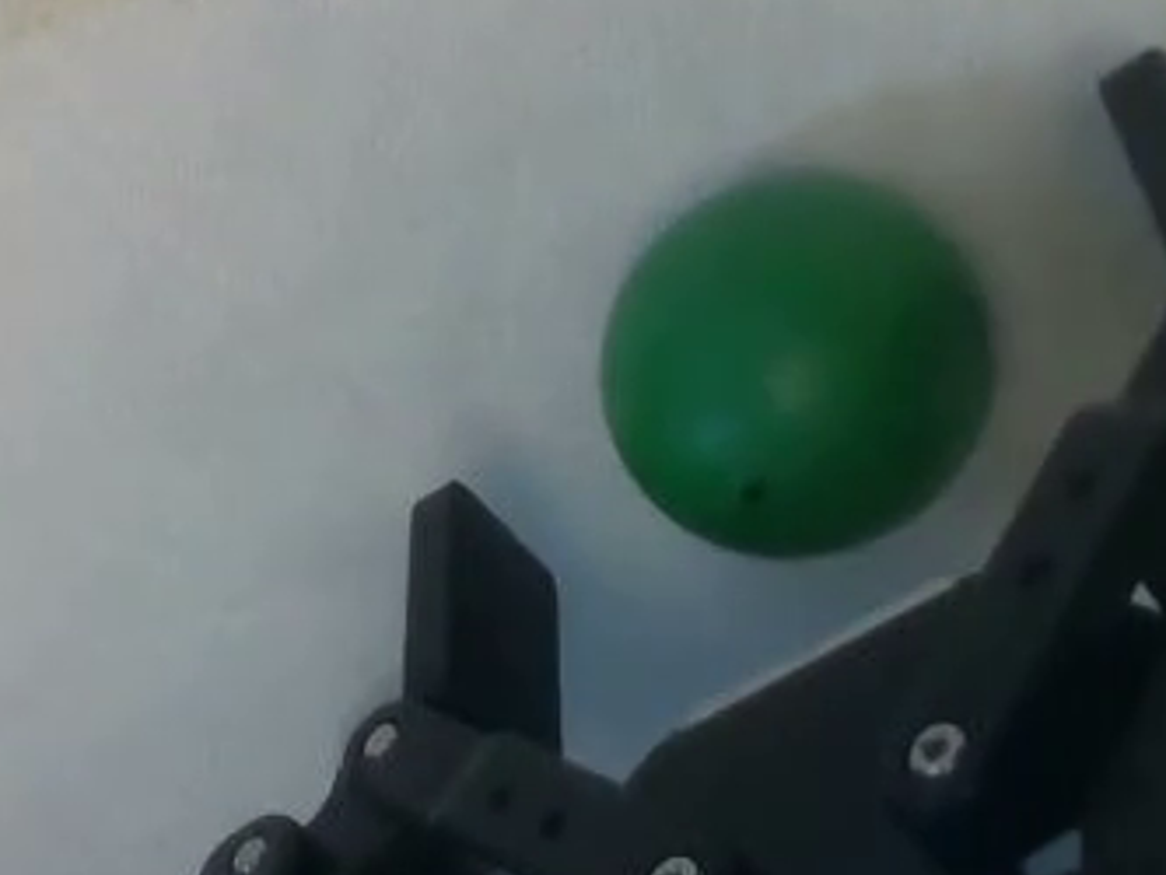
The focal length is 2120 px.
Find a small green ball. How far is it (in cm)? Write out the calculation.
Pixel: (800, 376)
Edges: (660, 505), (937, 228)
Span in pixels = sqrt((937 - 660)^2 + (505 - 228)^2) = 392 px
Real span ≈ 4.2 cm
Distance = focal length * real span / span in pixels = 2120 * 4.2 / 392 = 22.7 cm
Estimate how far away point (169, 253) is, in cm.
27.0
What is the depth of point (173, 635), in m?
0.313
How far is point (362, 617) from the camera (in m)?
0.304
